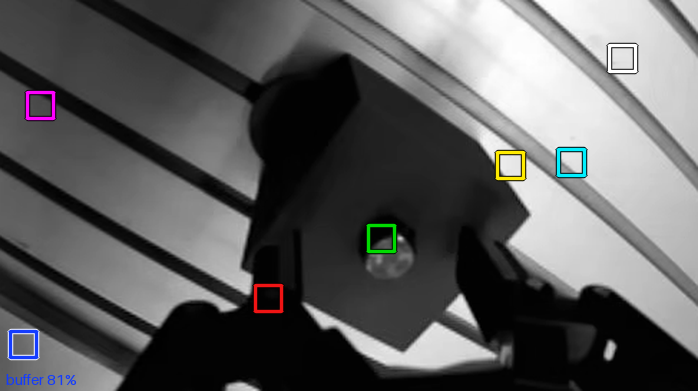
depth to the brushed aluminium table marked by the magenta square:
22.9 cm.
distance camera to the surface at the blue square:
27.8 cm.
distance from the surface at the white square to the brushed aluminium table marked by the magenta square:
27.8 cm.
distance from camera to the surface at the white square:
23.4 cm.
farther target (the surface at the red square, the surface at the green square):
The surface at the green square.
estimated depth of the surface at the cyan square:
25.7 cm.
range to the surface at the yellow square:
25.7 cm.
